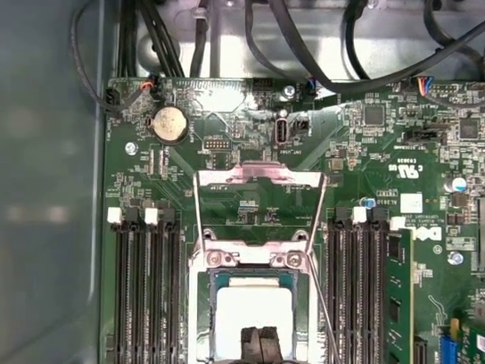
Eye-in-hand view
Input: Can you measure the cpu at (252,311) to the socket at (252,259)? Use a full sentence.
Output: Measured in 3D, the distance from the cpu at (252,311) to the socket at (252,259) is 3.0 cm.
Input: Tell me the distance from the viewpoint to the cpu at (252,311). Use a full sentence.
Output: The estimated depth of the cpu at (252,311) from the camera is 19.8 cm.
Input: Range to the socket at (252,259)? Use a full sentence.
Output: Seen from the camera, the socket at (252,259) lies at a depth of 20.3 cm.
Input: Distance from the spot at pixel (69,339) to the spot at pixel (256,90)? Use a full sentence.
Output: The real-world distance between the spot at pixel (256,90) and the spot at pixel (69,339) is approximately 17.1 cm.
Input: Along the viewing direction, how far away is the spot at pixel (256,90)? Use a full sentence.
Output: The distance from the camera to the spot at pixel (256,90) is 21.7 cm.
